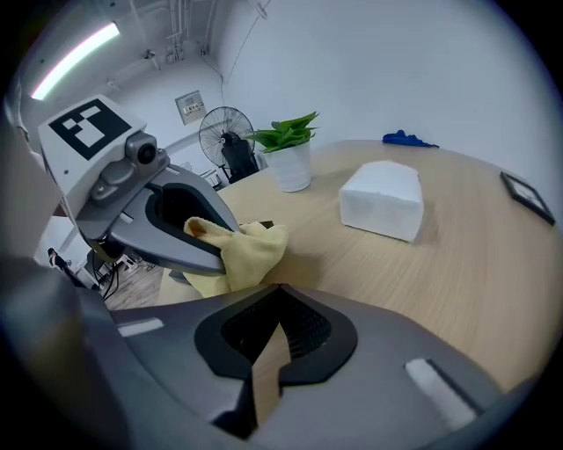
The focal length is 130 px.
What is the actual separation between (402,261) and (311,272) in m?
0.094

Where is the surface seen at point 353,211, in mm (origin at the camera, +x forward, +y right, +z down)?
(147, 84, -11)

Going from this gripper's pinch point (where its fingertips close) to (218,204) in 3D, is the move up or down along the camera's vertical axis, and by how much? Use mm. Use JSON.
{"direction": "up", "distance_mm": 69}

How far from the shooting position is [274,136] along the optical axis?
0.220 m

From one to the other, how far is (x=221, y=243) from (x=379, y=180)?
0.173m

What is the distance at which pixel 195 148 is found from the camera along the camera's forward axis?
81.37 inches

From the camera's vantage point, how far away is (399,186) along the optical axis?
108 mm

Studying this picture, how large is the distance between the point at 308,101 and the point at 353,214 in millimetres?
1100

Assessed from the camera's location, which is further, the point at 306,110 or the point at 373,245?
the point at 306,110

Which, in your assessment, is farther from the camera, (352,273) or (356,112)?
(356,112)

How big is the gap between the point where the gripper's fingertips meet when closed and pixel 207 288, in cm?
5.8

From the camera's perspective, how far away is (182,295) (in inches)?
5.52

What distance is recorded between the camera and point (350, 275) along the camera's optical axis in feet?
0.371

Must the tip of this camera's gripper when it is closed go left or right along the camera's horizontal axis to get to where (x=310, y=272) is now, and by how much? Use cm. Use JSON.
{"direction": "right", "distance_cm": 3.5}

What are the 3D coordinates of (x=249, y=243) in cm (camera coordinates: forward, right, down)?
(9.6, -2.5, 1.7)

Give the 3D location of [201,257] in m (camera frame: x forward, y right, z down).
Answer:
(0.087, -0.060, 0.027)

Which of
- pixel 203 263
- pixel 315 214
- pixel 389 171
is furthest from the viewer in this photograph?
pixel 315 214

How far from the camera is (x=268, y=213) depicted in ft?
0.822

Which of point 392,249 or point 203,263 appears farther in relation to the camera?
point 392,249

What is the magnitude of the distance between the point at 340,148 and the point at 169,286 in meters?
0.767

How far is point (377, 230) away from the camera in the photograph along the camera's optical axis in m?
0.135

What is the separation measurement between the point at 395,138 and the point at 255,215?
0.721m

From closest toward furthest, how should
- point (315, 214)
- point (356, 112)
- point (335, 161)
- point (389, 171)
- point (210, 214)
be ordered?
1. point (210, 214)
2. point (389, 171)
3. point (315, 214)
4. point (335, 161)
5. point (356, 112)

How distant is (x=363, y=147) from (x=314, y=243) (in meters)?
0.593

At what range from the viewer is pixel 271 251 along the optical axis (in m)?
0.105

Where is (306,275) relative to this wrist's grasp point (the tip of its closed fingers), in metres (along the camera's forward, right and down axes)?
(0.021, 0.031, 0.003)

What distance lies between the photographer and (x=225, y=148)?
1723 millimetres
